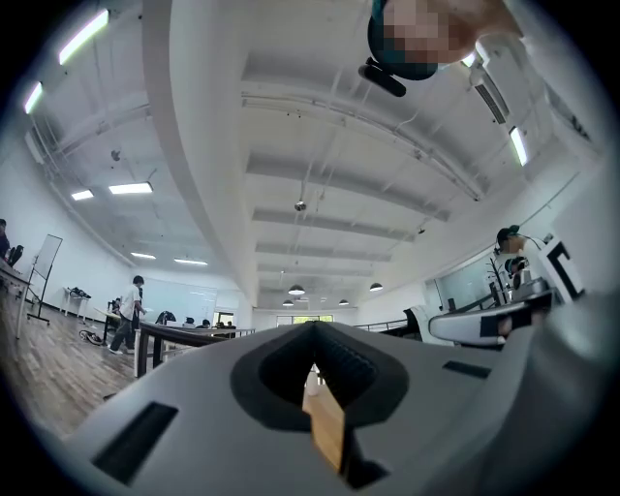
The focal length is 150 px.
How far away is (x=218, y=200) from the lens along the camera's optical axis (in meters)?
1.58

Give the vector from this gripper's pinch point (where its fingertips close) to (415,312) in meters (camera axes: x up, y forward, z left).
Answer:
(-0.426, 0.798, -0.771)

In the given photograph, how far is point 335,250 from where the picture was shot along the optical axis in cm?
510.9

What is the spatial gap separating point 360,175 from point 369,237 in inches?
89.86

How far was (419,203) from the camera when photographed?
3229mm

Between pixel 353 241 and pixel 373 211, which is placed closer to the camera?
pixel 373 211

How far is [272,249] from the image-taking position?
473.5 cm

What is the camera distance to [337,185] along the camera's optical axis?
2723 mm

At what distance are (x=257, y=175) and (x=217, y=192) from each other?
125.4cm

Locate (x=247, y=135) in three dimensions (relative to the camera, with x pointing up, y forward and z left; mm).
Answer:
(1815, 1887, 1011)

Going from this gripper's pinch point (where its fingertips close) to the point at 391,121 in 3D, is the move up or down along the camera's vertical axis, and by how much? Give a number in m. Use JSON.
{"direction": "up", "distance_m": 1.908}

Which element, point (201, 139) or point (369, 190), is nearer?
point (201, 139)

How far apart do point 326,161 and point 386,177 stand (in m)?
1.31

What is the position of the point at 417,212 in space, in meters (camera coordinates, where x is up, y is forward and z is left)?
(0.983, 3.440, -2.907)

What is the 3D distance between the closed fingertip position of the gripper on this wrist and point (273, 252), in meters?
4.76

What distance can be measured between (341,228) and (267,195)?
2098mm

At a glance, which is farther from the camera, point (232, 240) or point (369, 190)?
point (369, 190)

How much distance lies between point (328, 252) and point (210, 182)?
420.9 centimetres

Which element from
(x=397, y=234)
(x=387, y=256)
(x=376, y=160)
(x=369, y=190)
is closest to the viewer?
(x=376, y=160)

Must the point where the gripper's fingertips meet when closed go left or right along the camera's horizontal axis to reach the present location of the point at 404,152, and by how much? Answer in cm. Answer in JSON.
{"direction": "right", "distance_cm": 158.9}

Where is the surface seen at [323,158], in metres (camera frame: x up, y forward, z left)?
(1.604, 2.357, -0.217)

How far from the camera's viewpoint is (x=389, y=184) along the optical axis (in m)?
2.75

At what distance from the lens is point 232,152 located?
1.65 metres

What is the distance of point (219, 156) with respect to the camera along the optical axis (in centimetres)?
133.4

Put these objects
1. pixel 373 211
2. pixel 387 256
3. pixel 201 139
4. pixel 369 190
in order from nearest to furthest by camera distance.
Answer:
pixel 201 139 < pixel 369 190 < pixel 373 211 < pixel 387 256

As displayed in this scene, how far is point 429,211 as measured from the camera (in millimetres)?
3387

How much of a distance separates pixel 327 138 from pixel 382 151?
3.296 feet
